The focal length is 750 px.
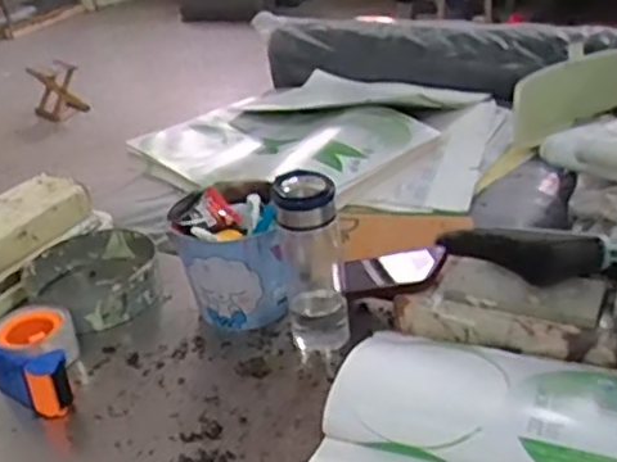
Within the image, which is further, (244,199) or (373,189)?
(373,189)

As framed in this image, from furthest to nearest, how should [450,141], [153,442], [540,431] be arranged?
1. [450,141]
2. [153,442]
3. [540,431]

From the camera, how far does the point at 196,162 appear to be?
4.323 ft

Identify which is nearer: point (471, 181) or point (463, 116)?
point (471, 181)

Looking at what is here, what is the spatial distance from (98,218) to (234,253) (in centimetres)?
36.1

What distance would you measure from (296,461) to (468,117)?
2.608 feet

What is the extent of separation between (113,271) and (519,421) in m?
0.643

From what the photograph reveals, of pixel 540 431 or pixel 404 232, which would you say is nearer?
pixel 540 431

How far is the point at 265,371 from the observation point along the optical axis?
2.734 feet

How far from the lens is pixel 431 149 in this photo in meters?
1.239

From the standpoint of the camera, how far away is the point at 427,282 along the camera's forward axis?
2.791 feet

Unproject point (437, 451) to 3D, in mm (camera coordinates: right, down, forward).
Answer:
(118, 202, 692)

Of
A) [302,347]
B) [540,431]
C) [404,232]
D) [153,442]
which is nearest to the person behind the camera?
[540,431]

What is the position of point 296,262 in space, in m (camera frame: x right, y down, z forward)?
(-0.014, 0.037, 0.879)

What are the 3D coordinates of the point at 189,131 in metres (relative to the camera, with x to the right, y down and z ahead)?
(-0.231, -0.193, 1.458)

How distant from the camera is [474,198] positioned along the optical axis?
1.130 meters

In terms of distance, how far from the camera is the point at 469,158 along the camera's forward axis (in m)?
1.219

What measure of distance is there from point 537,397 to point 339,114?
0.738 meters

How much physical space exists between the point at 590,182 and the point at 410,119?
1.194 feet

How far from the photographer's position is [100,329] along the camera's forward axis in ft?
3.087

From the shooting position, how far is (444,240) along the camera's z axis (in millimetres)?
933

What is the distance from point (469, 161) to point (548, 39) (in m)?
0.409

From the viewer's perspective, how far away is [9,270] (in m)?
0.987
